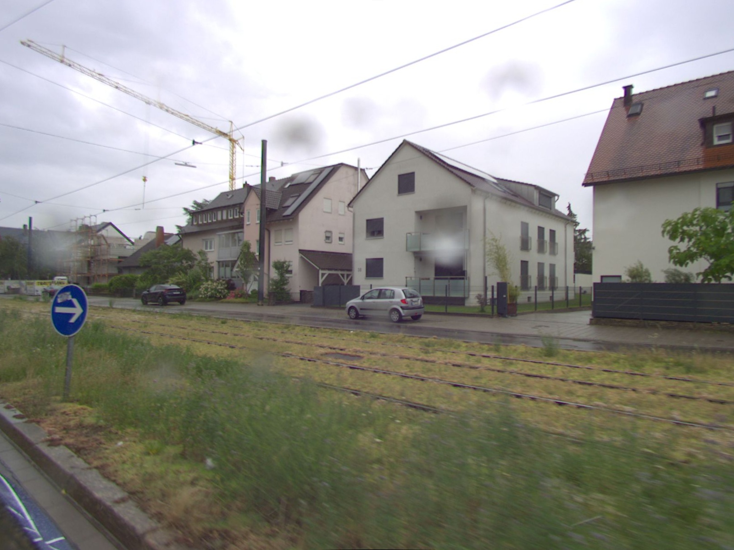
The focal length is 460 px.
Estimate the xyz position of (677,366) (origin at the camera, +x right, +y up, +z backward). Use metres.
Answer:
(5.84, -1.67, -8.45)

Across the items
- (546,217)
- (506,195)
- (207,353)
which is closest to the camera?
(207,353)

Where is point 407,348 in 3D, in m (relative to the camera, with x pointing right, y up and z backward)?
(1.06, -1.87, -11.99)

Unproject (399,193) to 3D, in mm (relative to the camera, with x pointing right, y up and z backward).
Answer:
(2217, 5433, -31277)

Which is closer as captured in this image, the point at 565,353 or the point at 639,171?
the point at 565,353

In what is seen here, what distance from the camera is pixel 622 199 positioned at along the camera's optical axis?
21561mm

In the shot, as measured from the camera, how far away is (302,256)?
3755 centimetres

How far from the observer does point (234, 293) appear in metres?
42.2

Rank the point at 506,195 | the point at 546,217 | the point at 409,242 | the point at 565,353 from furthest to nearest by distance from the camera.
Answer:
the point at 546,217
the point at 506,195
the point at 409,242
the point at 565,353

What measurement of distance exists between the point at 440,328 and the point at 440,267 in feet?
42.8

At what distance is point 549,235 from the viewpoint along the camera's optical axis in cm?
3714

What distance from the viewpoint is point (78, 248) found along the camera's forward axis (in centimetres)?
7498

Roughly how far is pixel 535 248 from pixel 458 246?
10.6 meters

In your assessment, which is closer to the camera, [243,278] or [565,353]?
[565,353]

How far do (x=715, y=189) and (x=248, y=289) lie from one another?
33.9m

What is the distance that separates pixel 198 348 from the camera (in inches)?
477

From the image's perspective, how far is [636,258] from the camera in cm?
2112

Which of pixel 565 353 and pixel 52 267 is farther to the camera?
pixel 52 267

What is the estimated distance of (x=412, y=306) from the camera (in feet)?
63.7

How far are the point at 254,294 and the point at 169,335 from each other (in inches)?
941

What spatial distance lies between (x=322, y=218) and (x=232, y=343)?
27.7 meters

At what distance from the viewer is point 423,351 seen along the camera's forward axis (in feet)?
36.6

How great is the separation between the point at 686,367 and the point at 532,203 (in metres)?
29.2
